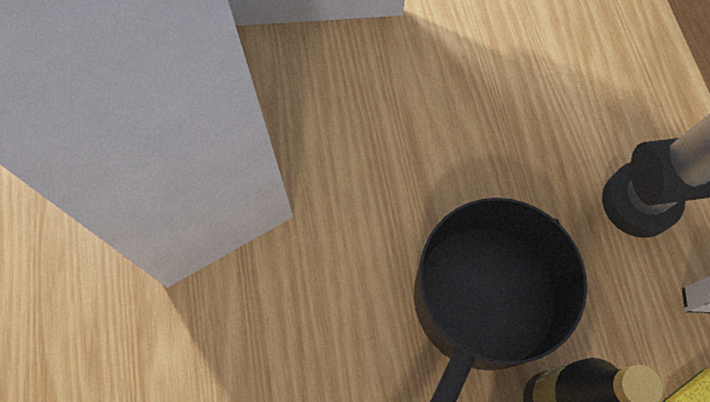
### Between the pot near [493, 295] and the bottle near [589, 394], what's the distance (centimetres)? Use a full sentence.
The bottle near [589, 394] lies at a distance from the pot near [493, 295] of about 20.6 centimeters.

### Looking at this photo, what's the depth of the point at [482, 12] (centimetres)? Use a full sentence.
The distance from the camera to the point at [482, 12] comes out to 83.4 centimeters.

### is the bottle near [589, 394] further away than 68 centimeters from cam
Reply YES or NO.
NO

